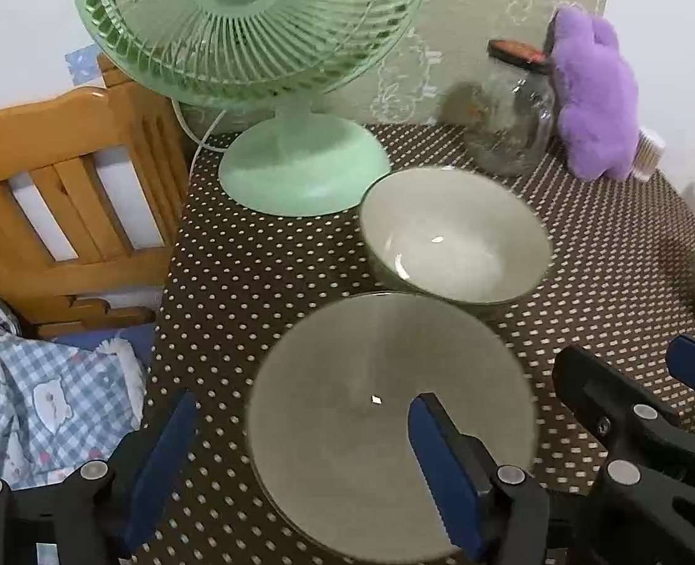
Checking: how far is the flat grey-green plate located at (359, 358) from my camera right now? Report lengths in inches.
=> around 7.3 inches
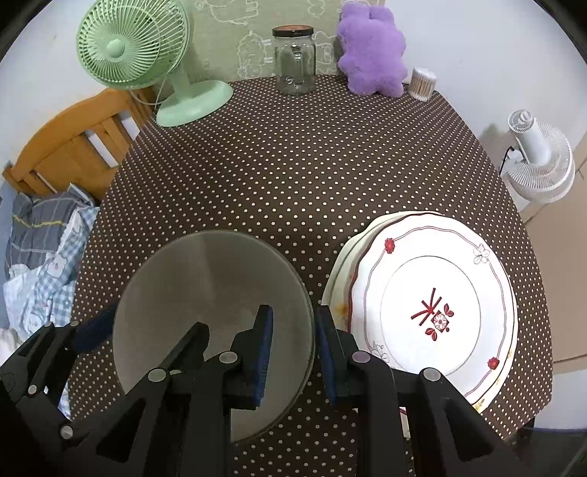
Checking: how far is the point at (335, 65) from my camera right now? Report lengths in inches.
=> around 17.0 inches
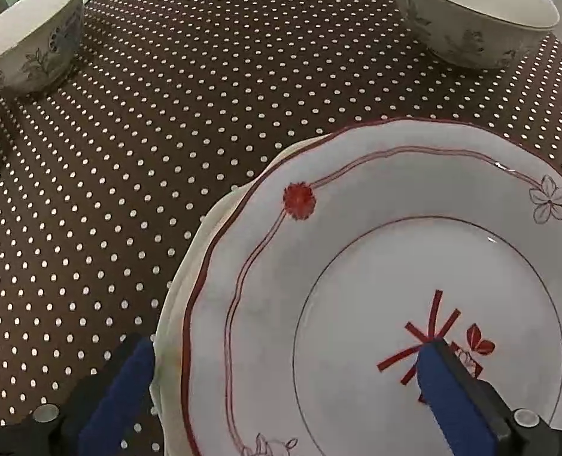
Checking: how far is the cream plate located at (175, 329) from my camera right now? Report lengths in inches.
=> around 4.2 inches
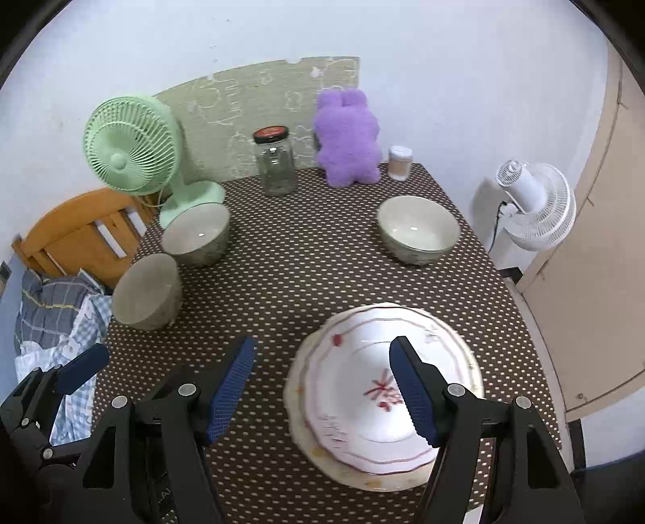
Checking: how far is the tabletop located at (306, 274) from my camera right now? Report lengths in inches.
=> around 14.7 inches
